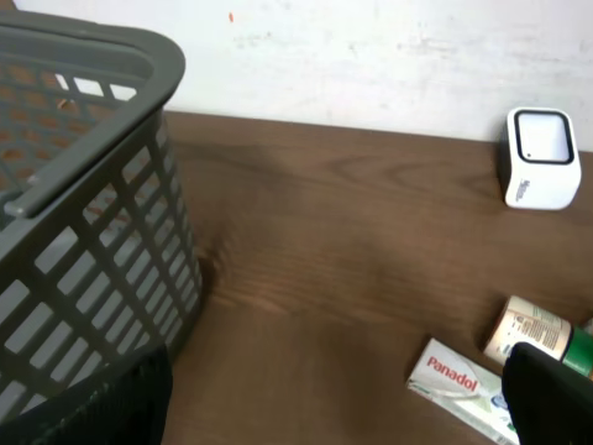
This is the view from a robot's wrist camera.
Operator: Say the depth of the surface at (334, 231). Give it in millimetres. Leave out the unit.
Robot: 515
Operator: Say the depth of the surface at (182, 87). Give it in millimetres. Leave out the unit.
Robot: 688
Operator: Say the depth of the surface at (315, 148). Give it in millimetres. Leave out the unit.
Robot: 625
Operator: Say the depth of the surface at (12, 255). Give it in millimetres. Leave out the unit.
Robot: 183
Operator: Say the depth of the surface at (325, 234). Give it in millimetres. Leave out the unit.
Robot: 513
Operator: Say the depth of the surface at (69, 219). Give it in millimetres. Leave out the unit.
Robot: 220
